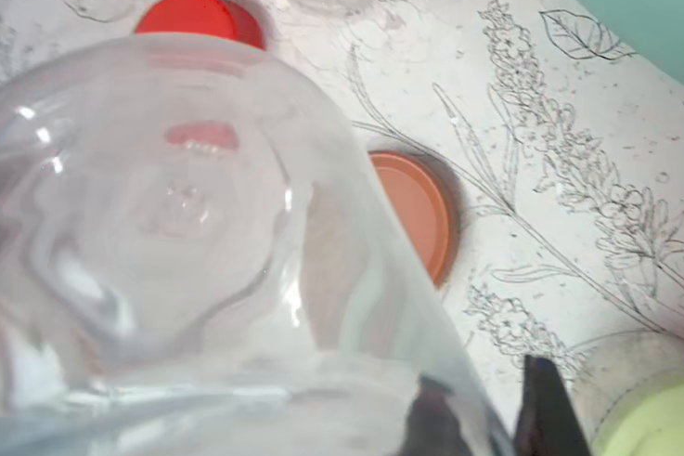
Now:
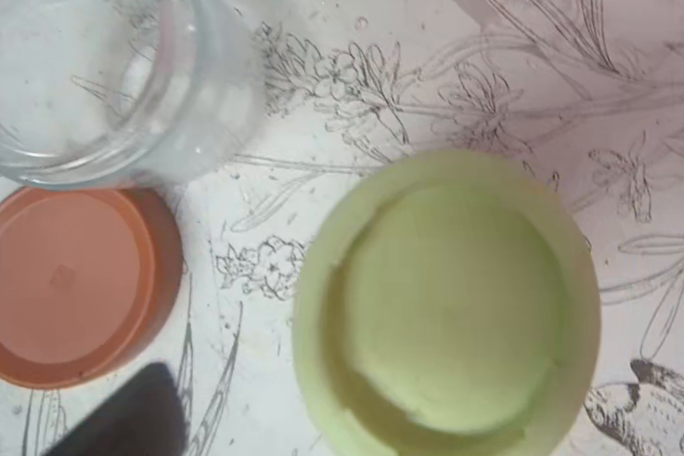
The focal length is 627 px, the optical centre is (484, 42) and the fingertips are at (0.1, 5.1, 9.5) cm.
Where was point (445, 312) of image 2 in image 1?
out of view
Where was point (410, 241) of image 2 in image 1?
out of view
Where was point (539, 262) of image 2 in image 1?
out of view
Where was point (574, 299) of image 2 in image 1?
out of view
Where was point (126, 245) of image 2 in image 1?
[430, 230]
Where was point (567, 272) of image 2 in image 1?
out of view
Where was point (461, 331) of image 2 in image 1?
out of view
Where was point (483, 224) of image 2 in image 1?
out of view
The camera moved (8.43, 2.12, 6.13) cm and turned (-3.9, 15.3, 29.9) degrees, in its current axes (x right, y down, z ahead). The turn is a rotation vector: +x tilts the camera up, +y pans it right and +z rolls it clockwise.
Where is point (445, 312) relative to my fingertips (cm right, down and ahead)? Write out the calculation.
In image 1: out of view, so can't triangulate
Estimated depth ≈ 16.3 cm
Right of the camera ≈ -1.0 cm
Down from the camera ≈ 6.5 cm
Offset = (right, down, depth) - fingertips = (-1.0, 6.5, 16.3) - (0.1, 5.1, 9.5) = (-1.1, 1.4, 6.8) cm
Would the fingertips close on that exact spot? no
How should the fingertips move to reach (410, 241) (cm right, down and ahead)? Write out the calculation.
In image 1: out of view, so can't triangulate
Estimated depth ≈ 16.4 cm
Right of the camera ≈ -1.9 cm
Down from the camera ≈ 4.8 cm
Offset = (right, down, depth) - fingertips = (-1.9, 4.8, 16.4) - (0.1, 5.1, 9.5) = (-2.0, -0.3, 6.9) cm
Would the fingertips close on that exact spot? no
